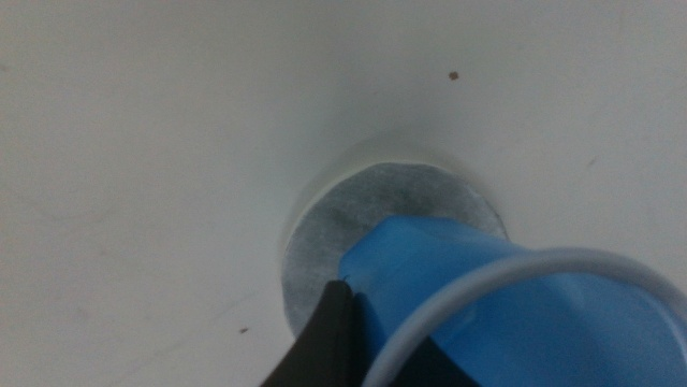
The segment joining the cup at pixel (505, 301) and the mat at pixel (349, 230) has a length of 0.060 m.
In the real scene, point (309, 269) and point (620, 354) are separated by 0.119 m, point to point.
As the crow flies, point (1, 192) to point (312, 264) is 0.101 m.
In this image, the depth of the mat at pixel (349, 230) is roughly 0.160 m.
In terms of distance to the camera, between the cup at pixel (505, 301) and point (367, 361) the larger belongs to the cup at pixel (505, 301).
